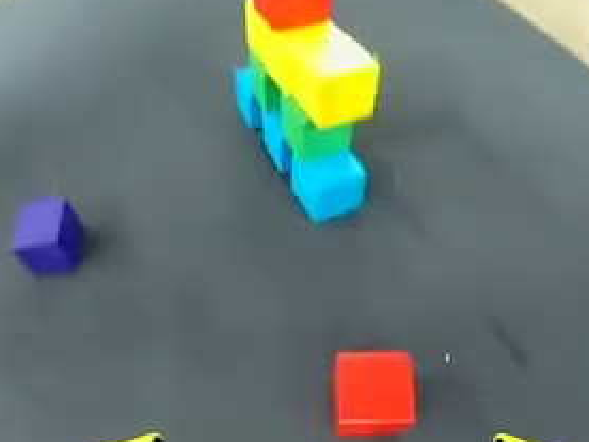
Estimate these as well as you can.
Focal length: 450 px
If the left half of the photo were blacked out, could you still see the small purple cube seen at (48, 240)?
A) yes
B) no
B) no

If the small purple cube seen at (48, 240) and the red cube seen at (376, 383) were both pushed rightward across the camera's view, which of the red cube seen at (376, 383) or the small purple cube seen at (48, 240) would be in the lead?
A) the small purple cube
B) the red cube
B) the red cube

